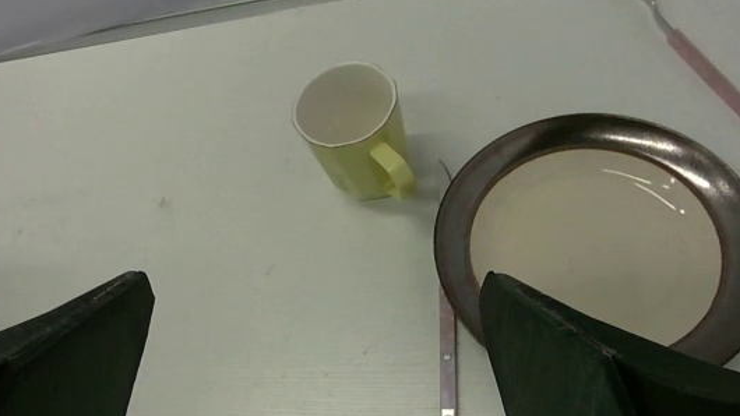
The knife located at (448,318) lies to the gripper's right.
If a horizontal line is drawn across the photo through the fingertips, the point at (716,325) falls below it.
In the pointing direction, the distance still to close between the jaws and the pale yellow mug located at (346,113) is 25.7 cm.
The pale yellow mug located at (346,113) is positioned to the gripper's right.
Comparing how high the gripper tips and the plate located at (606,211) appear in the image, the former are lower.
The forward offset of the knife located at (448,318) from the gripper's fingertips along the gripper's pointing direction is 13.4 cm.
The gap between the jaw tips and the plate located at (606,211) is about 36.5 cm.
